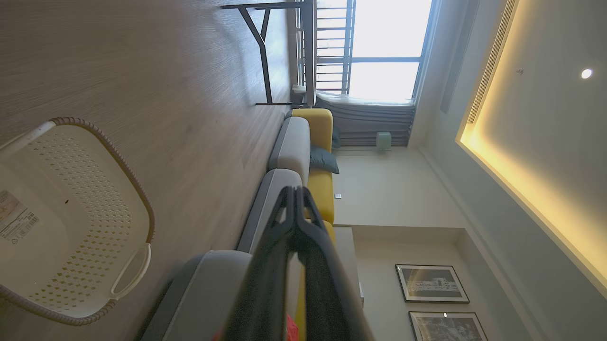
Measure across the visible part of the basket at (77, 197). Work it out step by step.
Actual span ≈ 30.4 cm
Opposite edges: (77, 119), (77, 325)
Apparent span = 325 - 119 = 206 px
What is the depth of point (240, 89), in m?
1.428
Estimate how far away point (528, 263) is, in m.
1.992
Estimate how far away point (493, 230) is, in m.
2.450
